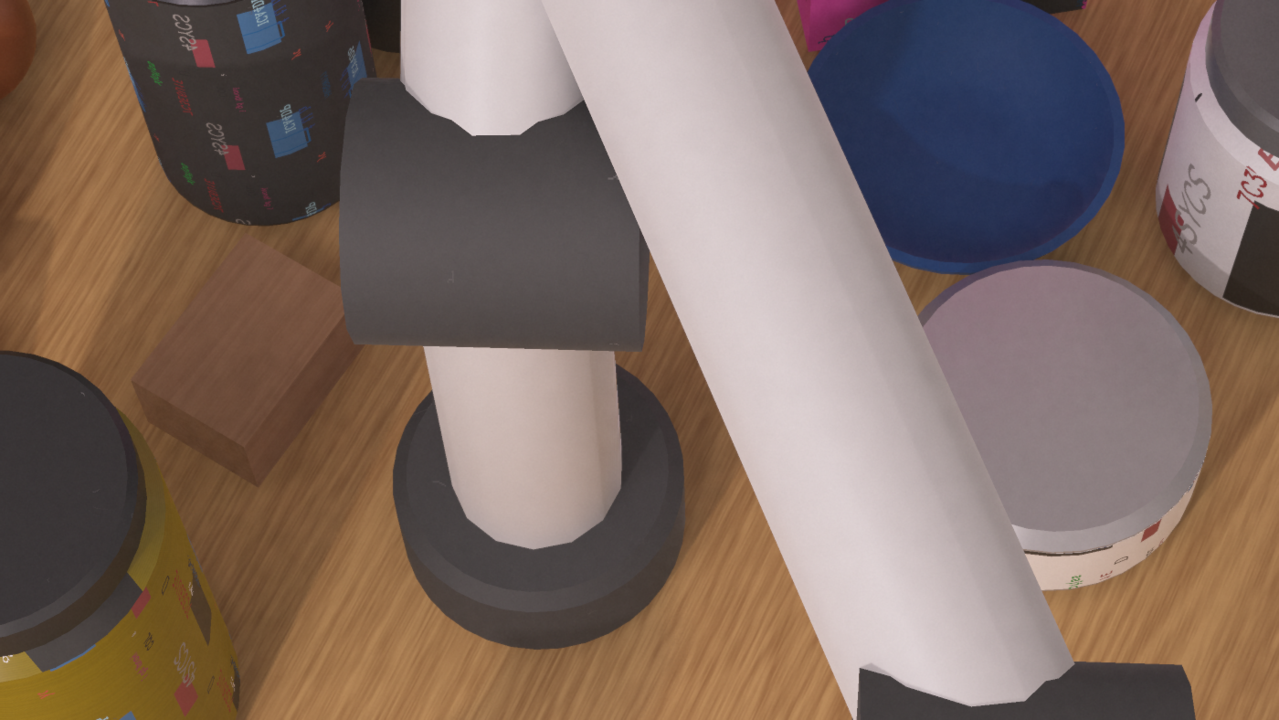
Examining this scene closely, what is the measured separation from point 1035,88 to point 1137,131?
0.032m

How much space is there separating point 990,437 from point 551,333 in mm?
178

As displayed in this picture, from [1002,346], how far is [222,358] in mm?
208

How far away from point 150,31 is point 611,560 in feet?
0.586

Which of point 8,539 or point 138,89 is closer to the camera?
point 8,539

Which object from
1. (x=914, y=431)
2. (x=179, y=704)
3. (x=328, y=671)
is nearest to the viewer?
(x=914, y=431)

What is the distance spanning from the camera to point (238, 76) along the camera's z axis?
761 mm

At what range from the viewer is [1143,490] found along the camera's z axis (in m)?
0.756

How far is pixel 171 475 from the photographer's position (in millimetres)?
804

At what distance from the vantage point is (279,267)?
0.801 meters

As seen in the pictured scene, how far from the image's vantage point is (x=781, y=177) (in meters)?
0.578

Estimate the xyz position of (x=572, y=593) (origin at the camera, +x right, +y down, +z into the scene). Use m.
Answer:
(-0.017, 0.059, 0.749)

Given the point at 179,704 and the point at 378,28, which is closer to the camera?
the point at 179,704

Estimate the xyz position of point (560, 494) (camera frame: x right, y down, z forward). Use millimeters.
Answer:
(-20, 33, 726)

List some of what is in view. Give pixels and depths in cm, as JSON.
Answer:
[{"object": "block", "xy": [248, 360], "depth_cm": 78.9}]

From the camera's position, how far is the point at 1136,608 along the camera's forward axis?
2.558ft

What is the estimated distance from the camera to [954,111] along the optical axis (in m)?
0.843

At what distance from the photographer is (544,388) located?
2.204 ft
